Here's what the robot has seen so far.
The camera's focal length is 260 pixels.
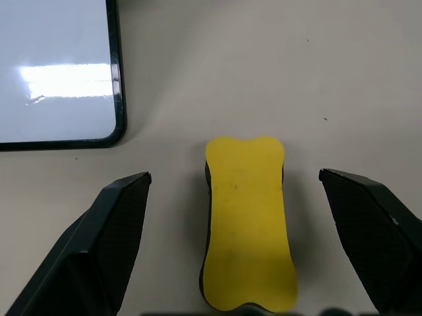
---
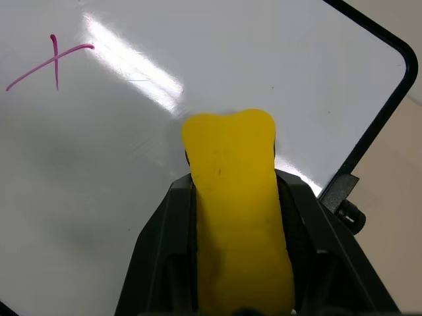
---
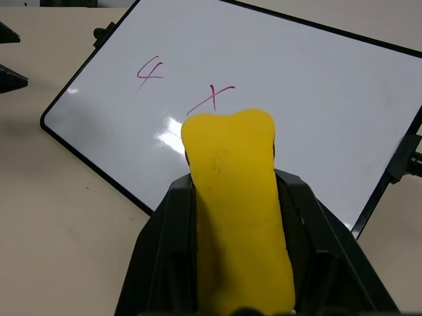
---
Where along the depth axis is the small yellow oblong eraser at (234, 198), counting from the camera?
Around 8.1 cm.

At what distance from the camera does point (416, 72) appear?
That's 18.2 cm.

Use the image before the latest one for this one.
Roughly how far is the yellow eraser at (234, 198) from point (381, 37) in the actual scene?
roughly 10.8 cm

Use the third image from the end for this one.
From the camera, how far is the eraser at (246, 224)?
Estimated at 10.4 cm.

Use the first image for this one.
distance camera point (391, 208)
The camera is 6.8 cm from point (391, 208).

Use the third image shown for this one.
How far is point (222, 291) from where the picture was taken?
Estimated at 7.3 cm.

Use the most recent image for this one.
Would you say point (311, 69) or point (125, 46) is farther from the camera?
The more distant is point (125, 46).

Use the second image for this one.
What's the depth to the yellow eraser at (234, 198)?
8.1 cm or so.

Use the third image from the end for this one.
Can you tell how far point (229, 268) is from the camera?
Roughly 9.8 cm.

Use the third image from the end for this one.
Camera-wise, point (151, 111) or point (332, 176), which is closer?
Going with point (332, 176).

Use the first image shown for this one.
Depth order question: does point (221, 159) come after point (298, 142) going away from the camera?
No.

